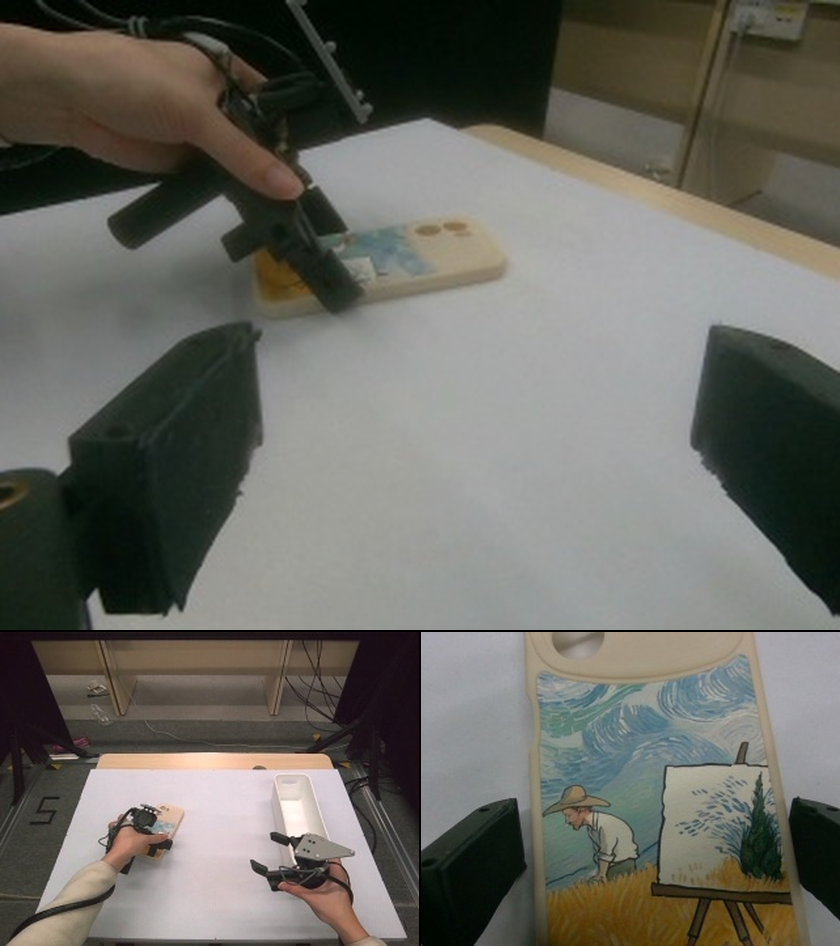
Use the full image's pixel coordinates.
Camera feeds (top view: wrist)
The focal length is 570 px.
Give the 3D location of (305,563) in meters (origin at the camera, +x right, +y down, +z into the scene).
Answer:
(-0.044, 0.095, 0.218)

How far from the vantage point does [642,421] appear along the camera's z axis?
277mm

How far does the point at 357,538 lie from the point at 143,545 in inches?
6.84

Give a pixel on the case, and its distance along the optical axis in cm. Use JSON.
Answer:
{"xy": [390, 268], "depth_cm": 37.6}

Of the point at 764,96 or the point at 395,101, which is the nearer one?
the point at 395,101

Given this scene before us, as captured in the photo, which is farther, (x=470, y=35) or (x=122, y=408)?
(x=470, y=35)

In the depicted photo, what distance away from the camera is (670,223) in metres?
0.450

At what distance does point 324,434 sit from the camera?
272mm

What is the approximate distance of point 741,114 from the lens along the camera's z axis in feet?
5.055

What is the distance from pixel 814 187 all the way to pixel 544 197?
6.922ft

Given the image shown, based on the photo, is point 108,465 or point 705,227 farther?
point 705,227

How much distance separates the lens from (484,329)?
0.338 m

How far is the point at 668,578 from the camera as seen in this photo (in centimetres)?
21.1

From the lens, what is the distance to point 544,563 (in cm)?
21.7

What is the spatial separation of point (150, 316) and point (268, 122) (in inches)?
5.53

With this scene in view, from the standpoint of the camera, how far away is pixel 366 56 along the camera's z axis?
1.145 m

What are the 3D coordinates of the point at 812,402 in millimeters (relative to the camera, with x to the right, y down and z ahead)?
(52, 12, 74)

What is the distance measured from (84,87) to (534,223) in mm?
310
